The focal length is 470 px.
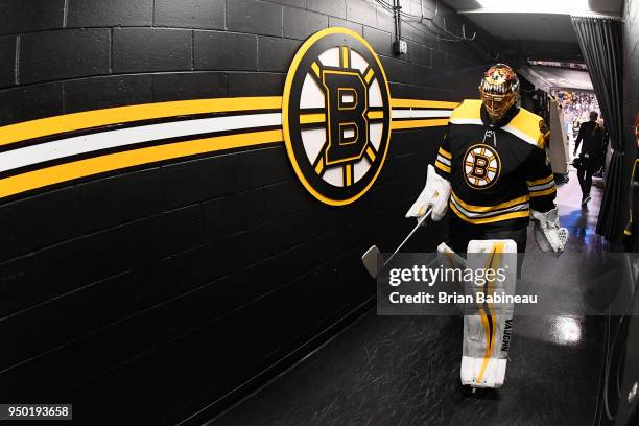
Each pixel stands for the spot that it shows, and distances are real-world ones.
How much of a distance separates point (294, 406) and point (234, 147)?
122cm

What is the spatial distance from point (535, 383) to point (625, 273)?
3.10 ft

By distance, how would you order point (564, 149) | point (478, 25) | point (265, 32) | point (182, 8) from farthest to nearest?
1. point (564, 149)
2. point (478, 25)
3. point (265, 32)
4. point (182, 8)

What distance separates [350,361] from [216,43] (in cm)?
176

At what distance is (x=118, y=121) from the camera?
1.61 metres

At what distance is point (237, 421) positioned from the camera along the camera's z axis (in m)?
2.09

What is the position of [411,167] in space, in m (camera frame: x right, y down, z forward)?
(0.77, -0.38, 3.91)

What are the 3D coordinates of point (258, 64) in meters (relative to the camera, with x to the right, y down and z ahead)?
(-0.28, -0.68, 2.15)

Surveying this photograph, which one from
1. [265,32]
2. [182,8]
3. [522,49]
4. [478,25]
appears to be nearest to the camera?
[182,8]

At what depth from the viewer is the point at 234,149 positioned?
2068mm

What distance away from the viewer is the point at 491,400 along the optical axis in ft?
7.22

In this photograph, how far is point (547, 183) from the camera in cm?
232

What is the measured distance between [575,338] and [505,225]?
100cm

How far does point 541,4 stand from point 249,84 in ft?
11.7

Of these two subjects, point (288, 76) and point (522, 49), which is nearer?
point (288, 76)

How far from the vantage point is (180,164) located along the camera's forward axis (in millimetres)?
1839

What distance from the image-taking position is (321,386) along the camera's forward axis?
235 cm

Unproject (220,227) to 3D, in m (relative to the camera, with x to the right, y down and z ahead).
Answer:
(-0.43, 0.06, 2.05)

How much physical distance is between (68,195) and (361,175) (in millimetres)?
1909

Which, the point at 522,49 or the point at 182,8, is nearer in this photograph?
the point at 182,8

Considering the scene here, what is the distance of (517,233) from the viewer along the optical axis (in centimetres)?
232

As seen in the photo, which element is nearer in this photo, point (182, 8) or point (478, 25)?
point (182, 8)

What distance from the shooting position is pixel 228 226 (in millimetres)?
2088
